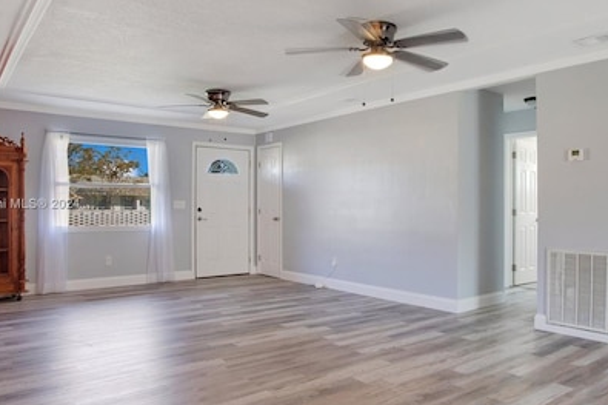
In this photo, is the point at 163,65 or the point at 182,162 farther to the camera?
the point at 182,162

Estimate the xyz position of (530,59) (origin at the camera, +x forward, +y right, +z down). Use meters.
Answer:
(4.50, 2.13, -1.35)

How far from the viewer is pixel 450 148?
5.59 meters

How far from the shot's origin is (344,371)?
3663 millimetres

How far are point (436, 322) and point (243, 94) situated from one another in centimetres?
358

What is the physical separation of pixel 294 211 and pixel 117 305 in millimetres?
2970

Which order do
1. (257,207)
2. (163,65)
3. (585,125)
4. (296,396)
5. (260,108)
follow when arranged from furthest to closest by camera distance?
(257,207) → (260,108) → (163,65) → (585,125) → (296,396)

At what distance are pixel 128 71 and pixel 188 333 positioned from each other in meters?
2.69

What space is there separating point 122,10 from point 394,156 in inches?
142

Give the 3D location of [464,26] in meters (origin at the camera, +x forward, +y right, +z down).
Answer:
(3.77, 1.24, -1.35)

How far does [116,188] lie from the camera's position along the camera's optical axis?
810cm

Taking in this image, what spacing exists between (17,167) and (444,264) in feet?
18.4

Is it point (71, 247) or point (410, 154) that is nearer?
point (410, 154)

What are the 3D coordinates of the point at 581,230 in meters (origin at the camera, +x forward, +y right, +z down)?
(4.35, 2.56, 0.26)

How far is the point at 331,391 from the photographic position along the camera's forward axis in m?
3.30

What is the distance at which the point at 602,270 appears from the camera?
418 cm

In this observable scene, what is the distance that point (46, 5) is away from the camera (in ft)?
12.1

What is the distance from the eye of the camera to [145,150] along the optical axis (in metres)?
8.30

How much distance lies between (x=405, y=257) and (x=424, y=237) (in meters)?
0.42

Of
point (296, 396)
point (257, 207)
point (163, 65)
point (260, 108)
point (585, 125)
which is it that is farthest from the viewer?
point (257, 207)

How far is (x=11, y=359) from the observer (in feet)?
14.1

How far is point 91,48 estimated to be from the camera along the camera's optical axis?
468cm

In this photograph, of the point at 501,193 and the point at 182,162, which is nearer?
the point at 501,193
